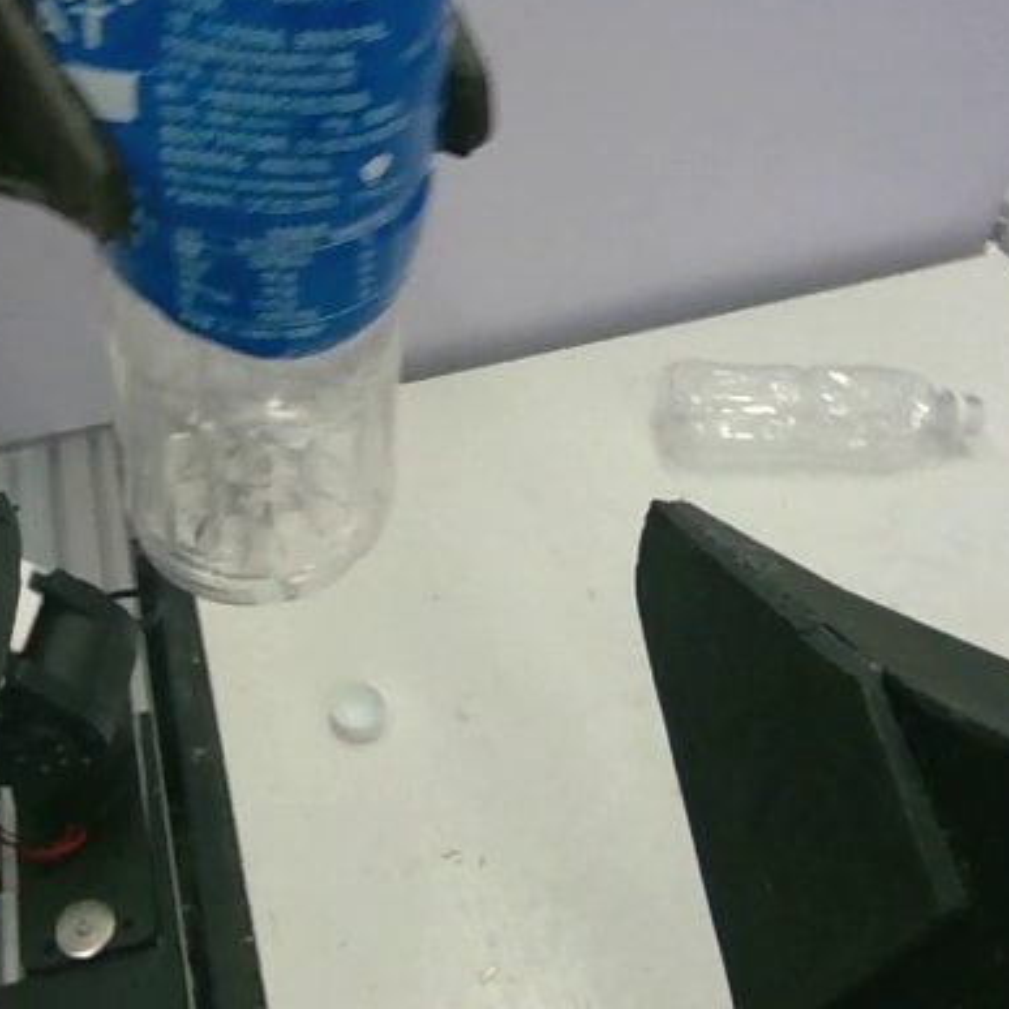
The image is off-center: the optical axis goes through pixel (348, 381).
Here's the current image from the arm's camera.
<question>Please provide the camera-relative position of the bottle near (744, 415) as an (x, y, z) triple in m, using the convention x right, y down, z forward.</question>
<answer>(0.287, 0.025, 0.820)</answer>
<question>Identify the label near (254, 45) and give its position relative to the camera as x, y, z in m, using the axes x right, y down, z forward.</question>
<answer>(-0.012, -0.041, 0.139)</answer>
